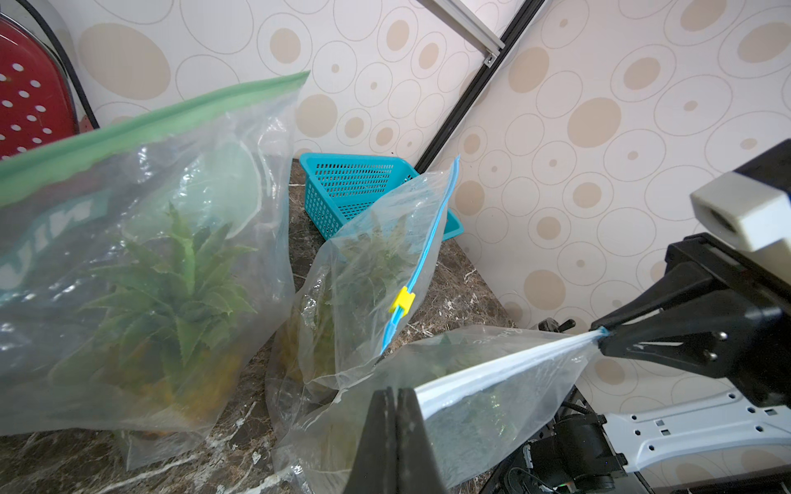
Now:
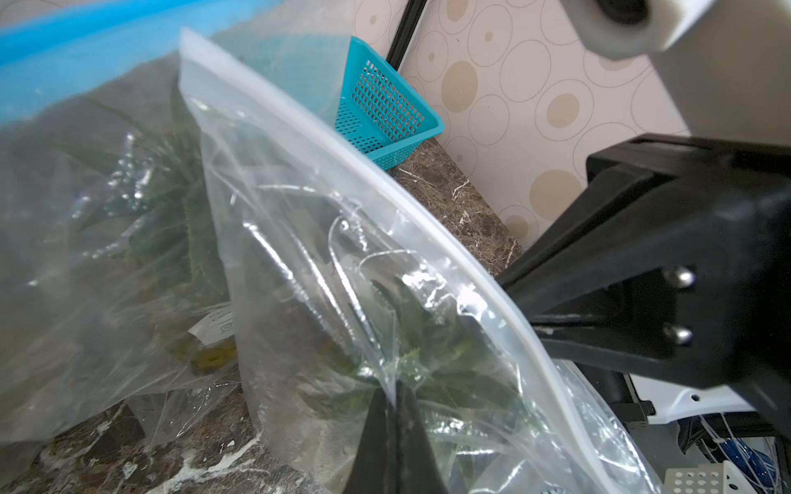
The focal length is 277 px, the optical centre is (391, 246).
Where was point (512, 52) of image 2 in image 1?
[511, 182]
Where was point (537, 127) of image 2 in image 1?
[530, 236]
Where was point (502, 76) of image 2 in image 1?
[503, 196]
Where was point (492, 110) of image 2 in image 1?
[495, 218]
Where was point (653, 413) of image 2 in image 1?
[626, 463]
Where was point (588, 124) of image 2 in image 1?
[567, 240]
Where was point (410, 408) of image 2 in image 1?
on the gripper
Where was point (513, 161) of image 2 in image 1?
[510, 258]
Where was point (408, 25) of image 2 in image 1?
[433, 150]
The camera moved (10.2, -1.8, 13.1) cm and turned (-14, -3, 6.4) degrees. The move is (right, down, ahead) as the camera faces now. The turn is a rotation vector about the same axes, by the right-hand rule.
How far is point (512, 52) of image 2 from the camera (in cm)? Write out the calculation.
Match in image 1: (511, 182)
Lens distortion: small, but non-square pixels can throw off triangulation
Estimated depth ≈ 57.8 cm
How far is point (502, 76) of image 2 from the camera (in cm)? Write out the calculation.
Match in image 1: (503, 196)
Lens distortion: small, but non-square pixels can throw off triangulation
Estimated depth ≈ 60.5 cm
